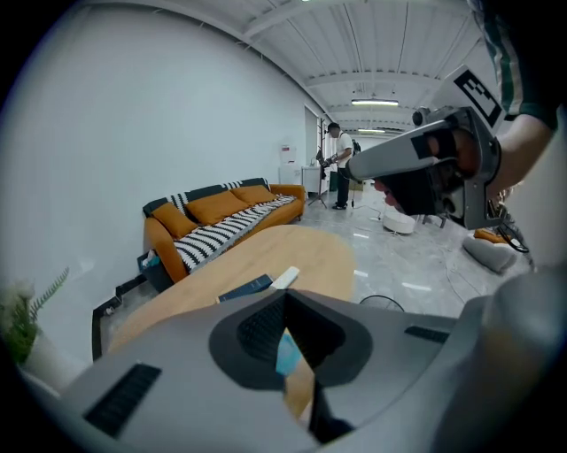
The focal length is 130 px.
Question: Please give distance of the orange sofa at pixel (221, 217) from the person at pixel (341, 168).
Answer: Straight line: 2.11 meters.

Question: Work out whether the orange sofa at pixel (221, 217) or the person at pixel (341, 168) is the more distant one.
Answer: The person, I'd say.

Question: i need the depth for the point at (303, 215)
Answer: The point at (303, 215) sits about 2.24 meters away.

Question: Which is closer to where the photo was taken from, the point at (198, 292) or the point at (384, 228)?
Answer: That would be the point at (198, 292).

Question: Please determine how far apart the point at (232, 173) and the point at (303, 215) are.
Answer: Best guess: 1.29 meters.

